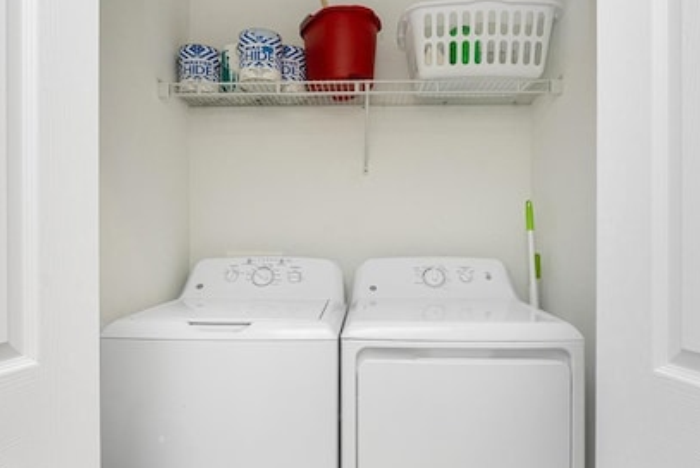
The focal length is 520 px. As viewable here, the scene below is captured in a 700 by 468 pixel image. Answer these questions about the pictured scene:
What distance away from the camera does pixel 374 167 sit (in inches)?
83.5

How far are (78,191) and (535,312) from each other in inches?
52.9

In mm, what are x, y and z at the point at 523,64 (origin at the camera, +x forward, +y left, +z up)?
(1789, -592, 577)

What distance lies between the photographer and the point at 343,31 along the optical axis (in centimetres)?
182

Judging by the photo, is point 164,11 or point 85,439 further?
point 164,11

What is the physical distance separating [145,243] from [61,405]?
1046 millimetres

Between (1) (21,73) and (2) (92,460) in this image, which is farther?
(2) (92,460)

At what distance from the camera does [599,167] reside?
2.57 ft

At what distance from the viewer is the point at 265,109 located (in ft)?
6.97

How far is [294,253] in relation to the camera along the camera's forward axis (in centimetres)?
213

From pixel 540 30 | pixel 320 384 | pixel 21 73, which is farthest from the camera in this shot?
pixel 540 30

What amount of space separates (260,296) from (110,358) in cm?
61

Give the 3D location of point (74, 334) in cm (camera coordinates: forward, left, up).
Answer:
(80, 42, -15)

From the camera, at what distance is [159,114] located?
1.84 metres

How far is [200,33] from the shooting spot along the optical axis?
84.4 inches

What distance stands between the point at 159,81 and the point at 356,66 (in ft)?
2.28

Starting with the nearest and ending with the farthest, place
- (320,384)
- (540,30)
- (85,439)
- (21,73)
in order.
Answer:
(21,73), (85,439), (320,384), (540,30)

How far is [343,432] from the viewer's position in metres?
1.42

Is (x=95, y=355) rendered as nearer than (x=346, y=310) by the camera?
Yes

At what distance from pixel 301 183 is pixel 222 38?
0.67 m

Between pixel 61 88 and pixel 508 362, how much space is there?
119 centimetres

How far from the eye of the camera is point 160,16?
185cm

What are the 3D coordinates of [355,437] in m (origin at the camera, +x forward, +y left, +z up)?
(1.41, -0.01, -0.55)
